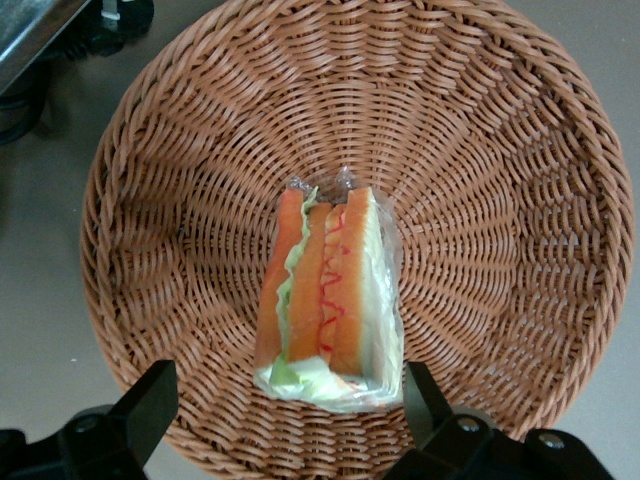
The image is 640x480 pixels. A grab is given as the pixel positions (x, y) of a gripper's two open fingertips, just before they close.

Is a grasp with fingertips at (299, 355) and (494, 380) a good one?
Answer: No

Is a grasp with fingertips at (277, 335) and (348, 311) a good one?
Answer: No

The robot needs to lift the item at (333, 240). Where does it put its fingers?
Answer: [[229, 359], [397, 286]]

